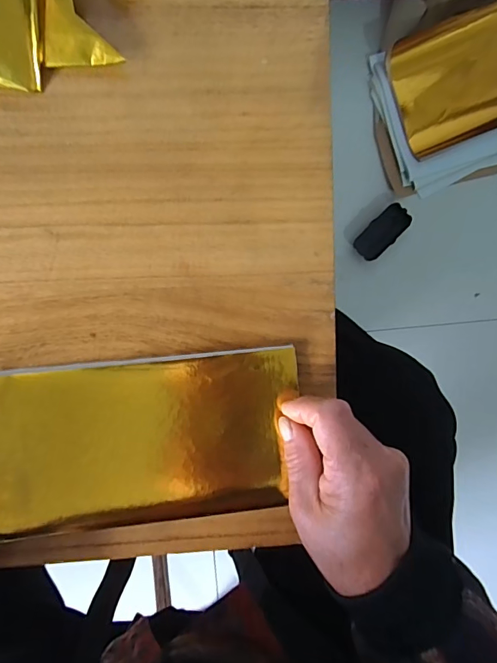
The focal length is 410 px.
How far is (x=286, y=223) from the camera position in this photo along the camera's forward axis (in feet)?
0.903

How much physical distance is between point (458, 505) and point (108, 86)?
0.964 m

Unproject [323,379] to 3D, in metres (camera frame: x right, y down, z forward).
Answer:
(0.051, 0.032, 0.285)

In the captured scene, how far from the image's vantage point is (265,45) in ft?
0.867

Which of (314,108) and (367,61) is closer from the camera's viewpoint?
(314,108)

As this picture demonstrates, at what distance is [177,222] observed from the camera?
0.268 m

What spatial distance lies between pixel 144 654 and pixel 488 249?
791mm

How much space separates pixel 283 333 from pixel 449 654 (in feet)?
0.638

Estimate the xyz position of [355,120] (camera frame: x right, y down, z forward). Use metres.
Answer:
(0.191, -0.378, 0.734)

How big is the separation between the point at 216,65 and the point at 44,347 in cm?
21.4

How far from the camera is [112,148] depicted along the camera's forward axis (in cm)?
26.0

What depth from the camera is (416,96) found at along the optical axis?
28.08 inches

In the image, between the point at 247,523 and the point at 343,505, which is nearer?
the point at 343,505

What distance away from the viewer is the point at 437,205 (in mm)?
756

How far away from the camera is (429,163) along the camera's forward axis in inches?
28.78

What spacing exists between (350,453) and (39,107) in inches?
10.97

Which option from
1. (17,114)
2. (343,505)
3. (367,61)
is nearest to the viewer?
(343,505)

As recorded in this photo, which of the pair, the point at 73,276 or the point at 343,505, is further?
the point at 73,276

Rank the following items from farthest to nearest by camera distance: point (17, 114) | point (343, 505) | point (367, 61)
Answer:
point (367, 61), point (17, 114), point (343, 505)

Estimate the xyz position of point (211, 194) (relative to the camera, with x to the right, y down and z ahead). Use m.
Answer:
(-0.025, -0.090, 0.269)

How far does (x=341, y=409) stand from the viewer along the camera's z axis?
9.12 inches

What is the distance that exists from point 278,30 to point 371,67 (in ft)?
1.878

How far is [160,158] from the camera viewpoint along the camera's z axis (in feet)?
0.866
